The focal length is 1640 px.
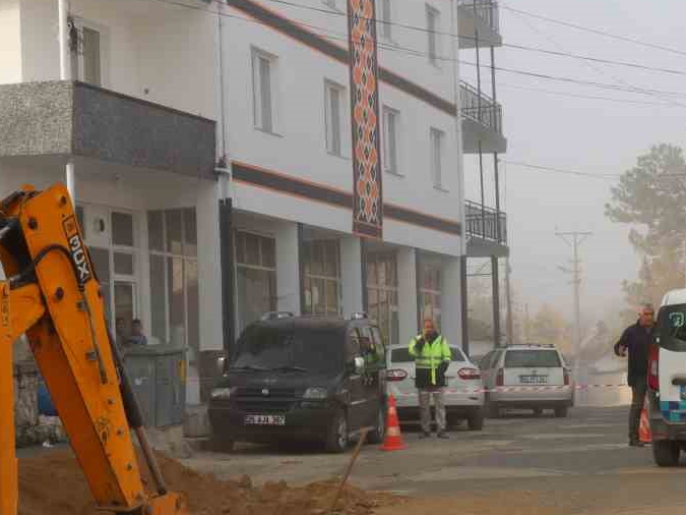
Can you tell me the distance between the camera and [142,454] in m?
9.21

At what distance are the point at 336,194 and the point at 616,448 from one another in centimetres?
1467

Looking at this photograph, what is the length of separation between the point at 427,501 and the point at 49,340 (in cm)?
743

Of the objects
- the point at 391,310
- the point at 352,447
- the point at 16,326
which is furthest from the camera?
the point at 391,310

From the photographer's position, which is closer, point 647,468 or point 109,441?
point 109,441

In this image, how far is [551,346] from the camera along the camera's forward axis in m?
36.9

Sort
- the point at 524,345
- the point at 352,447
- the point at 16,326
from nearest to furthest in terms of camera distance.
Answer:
the point at 16,326
the point at 352,447
the point at 524,345

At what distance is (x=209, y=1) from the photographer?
96.3ft

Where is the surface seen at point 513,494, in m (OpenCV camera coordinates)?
(1.64, 2.27, 15.61)

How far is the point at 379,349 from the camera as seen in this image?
26.1 meters

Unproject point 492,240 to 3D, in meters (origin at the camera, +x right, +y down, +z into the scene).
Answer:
(4.45, -0.50, 48.66)

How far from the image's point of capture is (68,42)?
82.0 ft

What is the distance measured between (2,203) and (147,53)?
21.7 meters

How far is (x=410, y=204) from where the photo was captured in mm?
41481

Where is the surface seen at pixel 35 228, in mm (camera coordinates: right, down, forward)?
(-1538, -143, 8240)

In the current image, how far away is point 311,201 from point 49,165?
29.5 feet

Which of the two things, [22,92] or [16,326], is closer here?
[16,326]

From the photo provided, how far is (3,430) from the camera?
7586 millimetres

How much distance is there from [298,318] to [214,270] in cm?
536

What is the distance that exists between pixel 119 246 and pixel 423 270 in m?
17.6

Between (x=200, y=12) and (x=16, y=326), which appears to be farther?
(x=200, y=12)

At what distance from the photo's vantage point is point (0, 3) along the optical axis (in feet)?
85.6

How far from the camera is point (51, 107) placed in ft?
80.3
